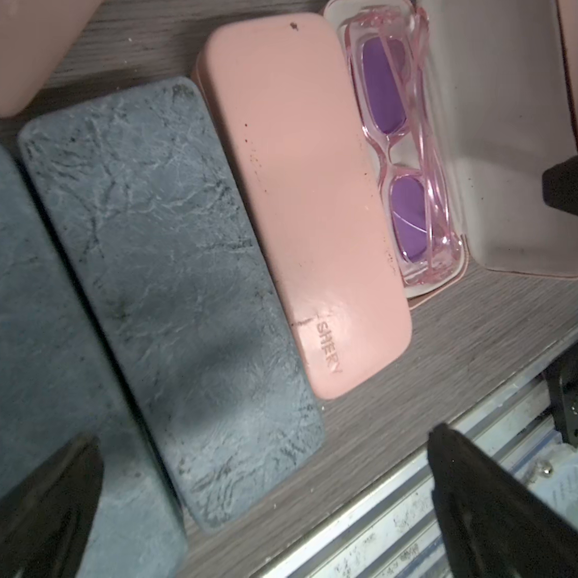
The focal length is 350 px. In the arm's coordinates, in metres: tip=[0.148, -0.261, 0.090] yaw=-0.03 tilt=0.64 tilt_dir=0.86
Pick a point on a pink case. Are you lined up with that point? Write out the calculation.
Pink case: pixel (270, 75)
Going straight down, the gripper lands at: (214, 401)
Gap right in the image ≈ 0.024 m
Gap up in the image ≈ 0.122 m
Image right, in the arm's axes = (cos(yaw), sin(yaw)) = (cos(-0.03), sin(-0.03)) = (1.000, -0.030)
Image up, in the arm's axes = (-sin(yaw), cos(yaw)) = (0.030, 1.000)
Move = gap right × image right + gap up × image up = 0.024 × (1.000, -0.030) + 0.122 × (0.030, 1.000) = (0.028, 0.121) m
New position = tip + move = (0.148, -0.261) + (0.028, 0.121) = (0.176, -0.140) m
Length of the move = √(0.028² + 0.121²) = 0.124 m
Lined up (within 0.02 m)? 0.124 ≥ 0.02, so no
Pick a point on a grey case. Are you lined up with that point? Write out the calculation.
Grey case: pixel (125, 161)
Going straight down, the gripper lands at: (214, 401)
Gap right in the image ≈ -0.031 m
Gap up in the image ≈ 0.082 m
Image right, in the arm's axes = (cos(yaw), sin(yaw)) = (cos(-0.03), sin(-0.03)) = (1.000, -0.030)
Image up, in the arm's axes = (-sin(yaw), cos(yaw)) = (0.030, 1.000)
Move = gap right × image right + gap up × image up = -0.031 × (1.000, -0.030) + 0.082 × (0.030, 1.000) = (-0.029, 0.083) m
New position = tip + move = (0.148, -0.261) + (-0.029, 0.083) = (0.119, -0.178) m
Length of the move = √((-0.029)² + 0.083²) = 0.088 m
Lined up (within 0.02 m)? 0.088 ≥ 0.02, so no
